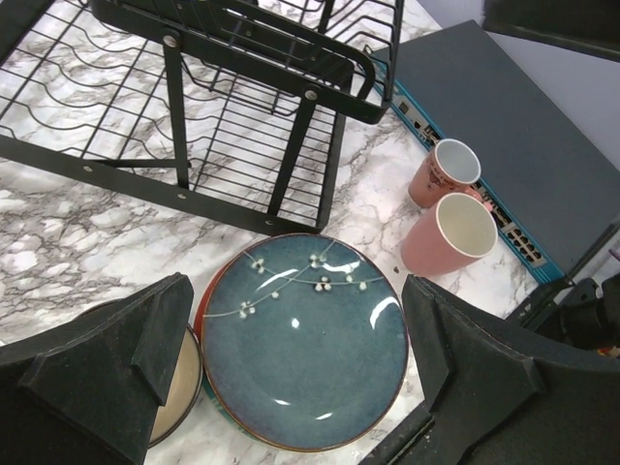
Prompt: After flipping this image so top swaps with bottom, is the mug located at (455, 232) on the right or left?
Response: right

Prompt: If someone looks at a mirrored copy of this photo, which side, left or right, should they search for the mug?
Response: left

